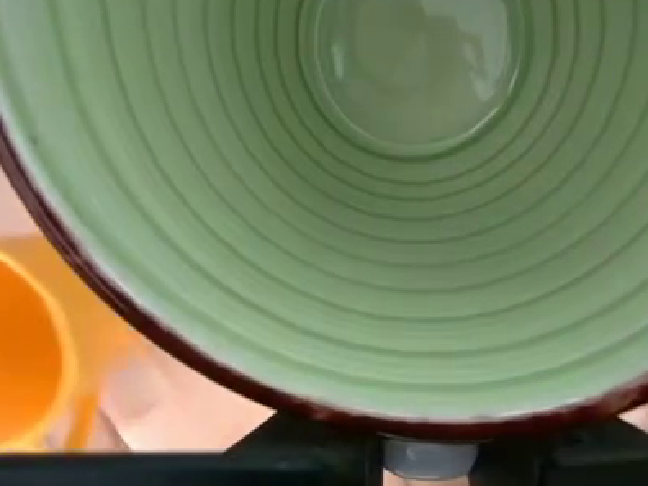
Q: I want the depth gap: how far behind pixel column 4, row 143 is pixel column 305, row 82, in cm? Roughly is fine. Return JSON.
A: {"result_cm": 6}
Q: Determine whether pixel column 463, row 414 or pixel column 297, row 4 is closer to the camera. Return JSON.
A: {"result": "pixel column 463, row 414"}
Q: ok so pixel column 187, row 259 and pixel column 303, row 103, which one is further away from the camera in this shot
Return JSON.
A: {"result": "pixel column 303, row 103"}
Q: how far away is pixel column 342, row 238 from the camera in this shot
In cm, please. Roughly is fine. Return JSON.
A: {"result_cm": 10}
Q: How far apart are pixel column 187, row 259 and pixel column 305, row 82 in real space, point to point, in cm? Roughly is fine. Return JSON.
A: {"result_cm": 7}
